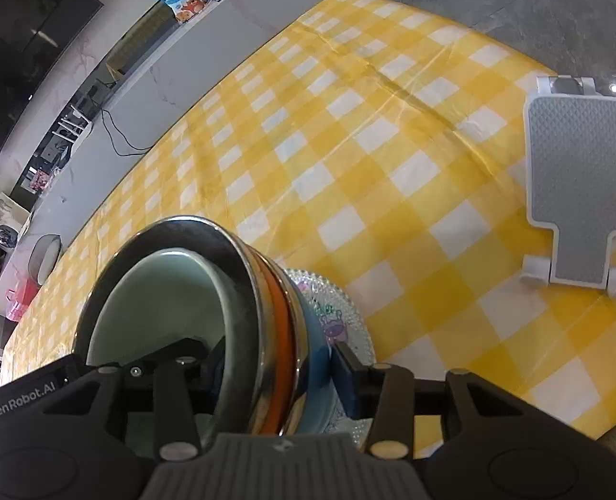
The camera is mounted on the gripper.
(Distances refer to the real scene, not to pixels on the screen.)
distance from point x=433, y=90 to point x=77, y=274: 57 centimetres.
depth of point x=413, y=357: 18 centimetres.
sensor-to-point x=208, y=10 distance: 129 centimetres.
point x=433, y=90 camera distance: 26 centimetres.
